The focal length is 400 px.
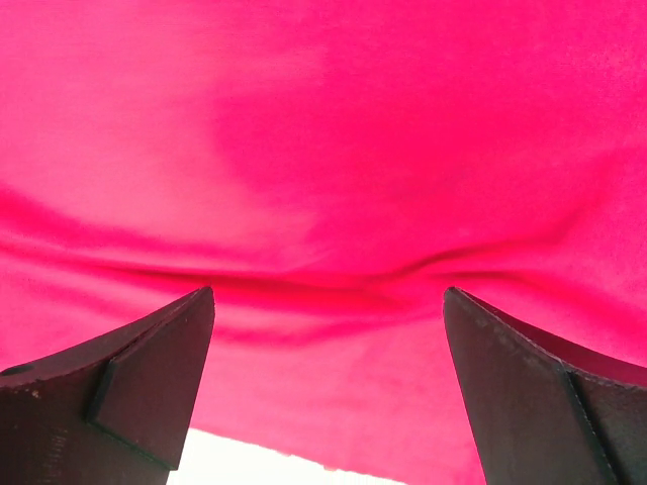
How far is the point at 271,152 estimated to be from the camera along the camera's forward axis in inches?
7.11

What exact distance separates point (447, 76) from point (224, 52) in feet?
0.29

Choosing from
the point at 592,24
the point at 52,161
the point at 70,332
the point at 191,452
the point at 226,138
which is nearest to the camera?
the point at 592,24

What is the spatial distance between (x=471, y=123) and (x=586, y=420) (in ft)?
0.39

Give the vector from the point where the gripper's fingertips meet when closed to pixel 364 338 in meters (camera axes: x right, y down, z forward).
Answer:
(0.020, 0.034, 0.081)

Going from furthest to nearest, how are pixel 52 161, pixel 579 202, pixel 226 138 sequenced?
pixel 52 161, pixel 226 138, pixel 579 202

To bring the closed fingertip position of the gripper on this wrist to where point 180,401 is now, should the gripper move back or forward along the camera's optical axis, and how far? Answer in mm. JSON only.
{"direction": "back", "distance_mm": 34}

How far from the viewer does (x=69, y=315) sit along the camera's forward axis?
0.29 meters

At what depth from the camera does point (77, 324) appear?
0.953 feet

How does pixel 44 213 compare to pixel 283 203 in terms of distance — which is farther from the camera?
pixel 44 213

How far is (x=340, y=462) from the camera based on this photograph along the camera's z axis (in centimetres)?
30.7

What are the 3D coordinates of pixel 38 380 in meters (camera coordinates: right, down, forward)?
(-0.047, 0.021, 0.063)

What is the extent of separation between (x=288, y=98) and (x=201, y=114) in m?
0.04

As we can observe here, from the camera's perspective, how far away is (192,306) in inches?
4.93

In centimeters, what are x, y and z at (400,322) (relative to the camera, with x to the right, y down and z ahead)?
(3.8, 4.0, 21.7)

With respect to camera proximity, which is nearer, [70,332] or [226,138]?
[226,138]

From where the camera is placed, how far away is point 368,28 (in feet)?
0.48

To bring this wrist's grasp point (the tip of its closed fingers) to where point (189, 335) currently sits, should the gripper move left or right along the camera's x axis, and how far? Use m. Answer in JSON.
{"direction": "left", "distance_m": 0.043}

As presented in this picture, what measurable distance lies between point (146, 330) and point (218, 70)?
117 mm

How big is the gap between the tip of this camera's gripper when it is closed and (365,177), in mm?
59

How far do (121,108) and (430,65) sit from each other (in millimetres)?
142

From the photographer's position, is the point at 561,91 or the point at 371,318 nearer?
the point at 561,91

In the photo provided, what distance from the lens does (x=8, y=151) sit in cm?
21.7

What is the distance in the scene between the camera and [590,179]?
0.15 meters

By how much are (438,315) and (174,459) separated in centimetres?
14.1

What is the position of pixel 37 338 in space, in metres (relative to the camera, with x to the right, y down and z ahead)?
(-0.235, 0.072, 0.314)

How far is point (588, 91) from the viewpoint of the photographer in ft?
0.46
